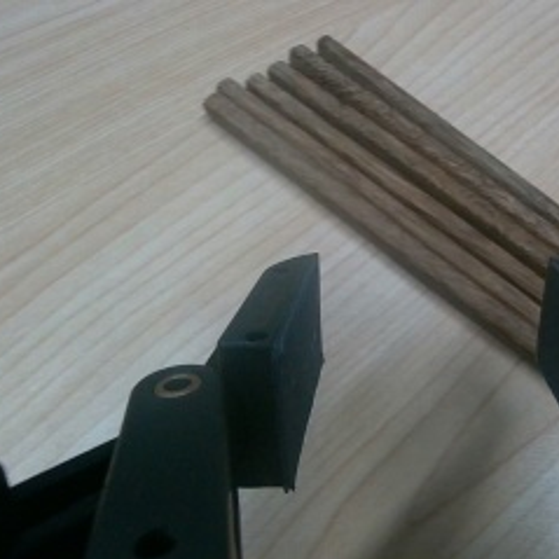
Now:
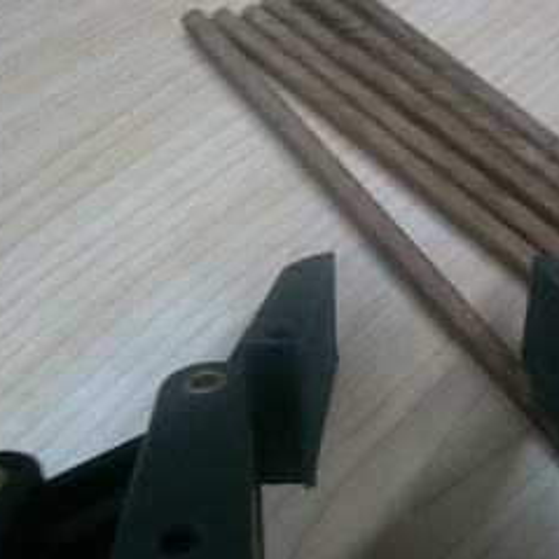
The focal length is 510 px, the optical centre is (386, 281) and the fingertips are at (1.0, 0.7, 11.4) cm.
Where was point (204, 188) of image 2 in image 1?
[217, 235]
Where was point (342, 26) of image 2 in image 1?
[341, 91]
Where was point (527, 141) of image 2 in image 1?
[507, 192]
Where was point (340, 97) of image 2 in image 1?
[336, 155]
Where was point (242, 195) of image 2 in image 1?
[251, 241]
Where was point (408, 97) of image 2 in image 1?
[400, 153]
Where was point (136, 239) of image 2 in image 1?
[155, 282]
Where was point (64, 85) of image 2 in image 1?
[88, 143]
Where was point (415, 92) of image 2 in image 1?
[407, 148]
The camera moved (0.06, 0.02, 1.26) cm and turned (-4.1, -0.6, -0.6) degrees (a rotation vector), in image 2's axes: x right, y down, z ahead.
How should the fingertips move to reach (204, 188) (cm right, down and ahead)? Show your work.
In image 1: (217, 235)
Lens distortion: small
Without the rotation = (217, 235) rotated by (4.1, 0.6, 0.6) degrees = (222, 196)
Shift in x = 222 - 204 = 18 px
Pixels from centre = 222 - 386 = -164 px
Depth = (focal length * move right - pixels from centre * move ahead) / shift = (510 * 0.06 - (-164) * 1.26) / 18 = (30.6 - (-206.64)) / 18 = 237.24 / 18 = 13.2 cm
Right of the camera = (x - centre x) * depth / focal length = (204 - 386) * 13.2 / 510 = -4.7 cm
Down from the camera = (y - centre y) * depth / focal length = (188 - 281) * 13.2 / 510 = -2.4 cm
From the fingertips = (right, down, depth) - fingertips = (-4.7, -2.4, 13.2) - (1.0, 0.7, 11.4) = (-5.7, -3.1, 1.8) cm
Between the fingers? no
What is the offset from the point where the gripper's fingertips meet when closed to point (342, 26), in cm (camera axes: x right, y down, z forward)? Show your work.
In image 1: (341, 91)
Lens distortion: small
Without the rotation = (341, 91) rotated by (4.1, 0.6, 0.6) degrees = (347, 48)
Shift in y = 48 - 26 = 22 px
Pixels from centre = 48 - 281 = -233 px
Depth = (focal length * move down - pixels from centre * move ahead) / shift = (510 * 0.02 - (-233) * 1.26) / 22 = (10.2 - (-293.58)) / 22 = 303.78 / 22 = 13.8 cm
Right of the camera = (x - centre x) * depth / focal length = (342 - 386) * 13.8 / 510 = -1.2 cm
Down from the camera = (y - centre y) * depth / focal length = (26 - 281) * 13.8 / 510 = -6.9 cm
From the fingertips = (right, down, depth) - fingertips = (-1.2, -6.9, 13.8) - (1.0, 0.7, 11.4) = (-2.2, -7.6, 2.4) cm
Between the fingers? no
